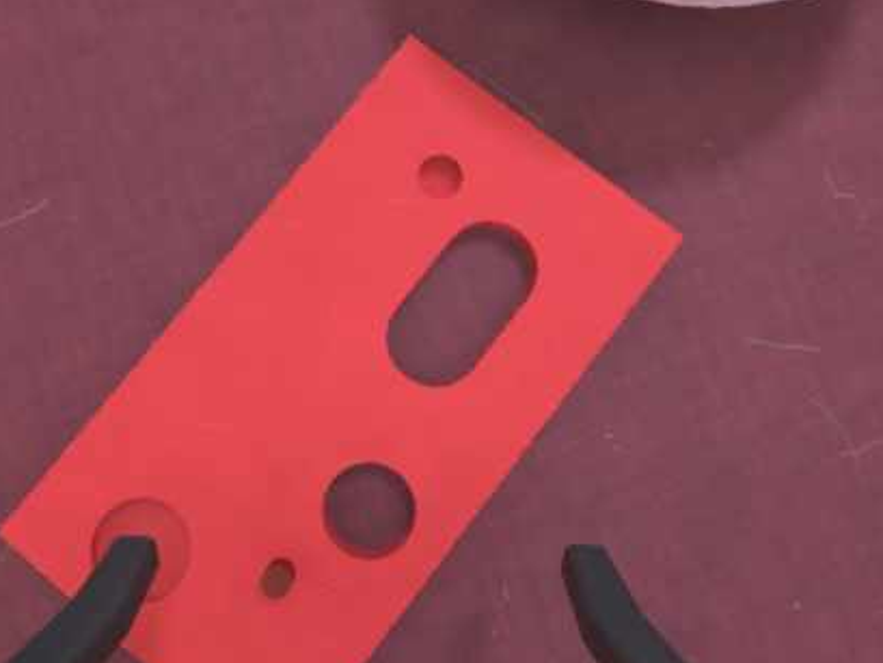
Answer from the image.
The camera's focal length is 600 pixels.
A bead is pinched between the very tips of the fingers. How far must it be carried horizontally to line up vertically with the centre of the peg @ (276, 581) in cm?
3.6
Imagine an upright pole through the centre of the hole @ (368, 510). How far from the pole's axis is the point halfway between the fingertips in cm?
0.4
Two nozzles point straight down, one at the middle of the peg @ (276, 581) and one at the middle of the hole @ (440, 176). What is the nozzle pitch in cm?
13.4
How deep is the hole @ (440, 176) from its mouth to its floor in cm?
0.7
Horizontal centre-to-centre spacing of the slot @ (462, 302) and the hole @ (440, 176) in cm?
4.2
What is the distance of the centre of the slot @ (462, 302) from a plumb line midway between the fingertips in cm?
6.7
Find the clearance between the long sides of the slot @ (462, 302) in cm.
3.1
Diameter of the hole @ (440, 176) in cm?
1.5
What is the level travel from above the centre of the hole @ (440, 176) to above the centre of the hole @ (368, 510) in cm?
10.8
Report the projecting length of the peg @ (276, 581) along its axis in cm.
0.7
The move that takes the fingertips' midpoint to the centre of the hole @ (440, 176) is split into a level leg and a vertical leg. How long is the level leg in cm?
10.4
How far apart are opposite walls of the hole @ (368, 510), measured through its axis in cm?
2.9
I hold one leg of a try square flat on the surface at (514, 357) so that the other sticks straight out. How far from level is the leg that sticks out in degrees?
90
